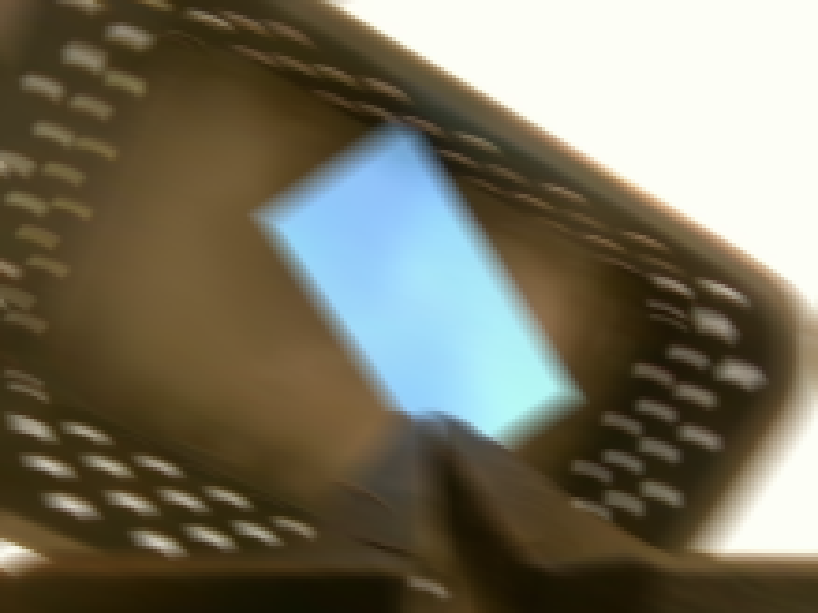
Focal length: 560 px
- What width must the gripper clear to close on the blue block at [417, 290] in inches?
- Something like 1.8 inches.
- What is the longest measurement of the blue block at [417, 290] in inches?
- 3.6 inches end to end.
